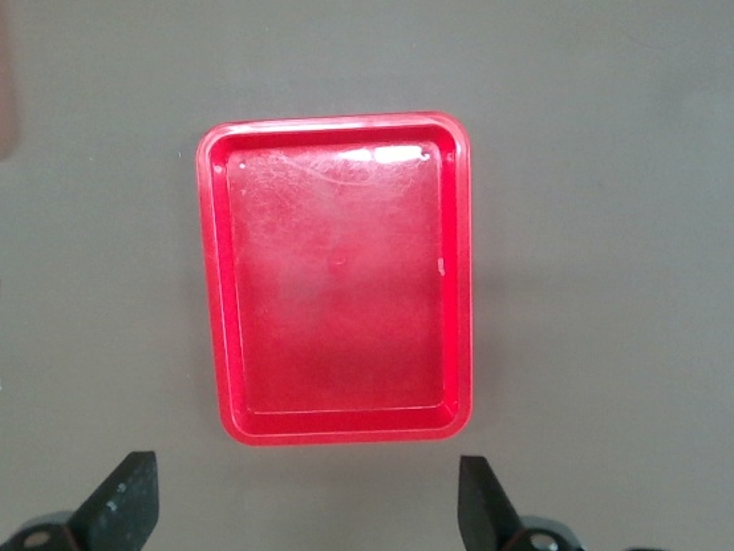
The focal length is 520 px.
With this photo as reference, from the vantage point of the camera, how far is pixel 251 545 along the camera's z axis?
23.20 inches

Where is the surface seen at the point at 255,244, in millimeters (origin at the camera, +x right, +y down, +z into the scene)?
(-117, -32, 534)

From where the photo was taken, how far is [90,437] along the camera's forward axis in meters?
0.566

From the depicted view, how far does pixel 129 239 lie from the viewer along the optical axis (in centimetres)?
53.2

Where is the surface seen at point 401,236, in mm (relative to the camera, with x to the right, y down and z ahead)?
(35, -40, 536)

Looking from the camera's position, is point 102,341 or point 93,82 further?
point 102,341

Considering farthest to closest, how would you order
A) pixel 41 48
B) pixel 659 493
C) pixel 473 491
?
pixel 659 493, pixel 41 48, pixel 473 491

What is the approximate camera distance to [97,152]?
51.7 cm

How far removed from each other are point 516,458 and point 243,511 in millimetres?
317

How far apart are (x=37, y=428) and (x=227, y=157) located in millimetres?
377

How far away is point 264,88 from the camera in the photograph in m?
0.510

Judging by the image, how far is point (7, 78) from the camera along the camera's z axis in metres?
0.504

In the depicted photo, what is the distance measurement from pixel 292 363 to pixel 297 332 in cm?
3.5

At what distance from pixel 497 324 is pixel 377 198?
0.185m

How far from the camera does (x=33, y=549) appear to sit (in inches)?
3.91

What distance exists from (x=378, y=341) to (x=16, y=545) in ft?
1.508

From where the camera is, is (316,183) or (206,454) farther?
(206,454)

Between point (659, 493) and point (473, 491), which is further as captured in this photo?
point (659, 493)

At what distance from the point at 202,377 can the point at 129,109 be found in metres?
0.291

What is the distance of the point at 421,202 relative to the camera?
1.741 ft

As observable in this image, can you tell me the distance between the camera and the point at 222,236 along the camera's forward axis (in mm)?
517

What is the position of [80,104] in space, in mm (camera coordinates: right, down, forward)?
(-292, -175, 510)

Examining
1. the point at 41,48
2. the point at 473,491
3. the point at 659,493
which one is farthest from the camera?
the point at 659,493
